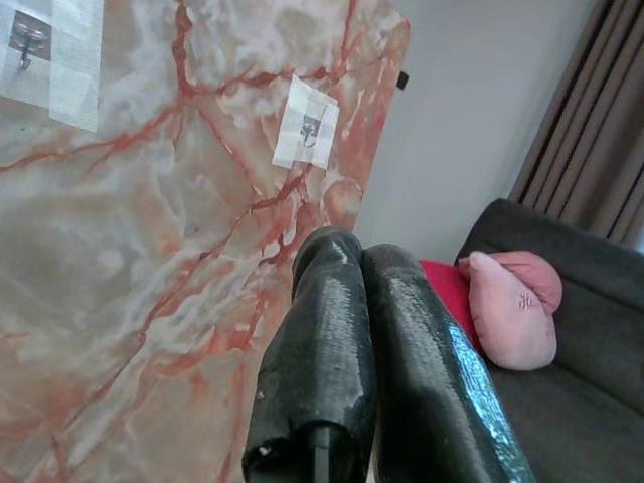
### What depth would a depth sensor at the camera report for point <61, 70> (m)? Roughly is fine. Format: JSON
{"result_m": 0.29}

### Is there a pink cushion in this image? Format: JSON
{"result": true}

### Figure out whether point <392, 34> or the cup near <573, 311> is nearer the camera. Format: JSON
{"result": null}

### Say the depth of point <392, 280>. Report lengths in m. Roughly is fine. Format: JSON
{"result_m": 0.07}

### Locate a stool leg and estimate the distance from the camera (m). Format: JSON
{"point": null, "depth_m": null}

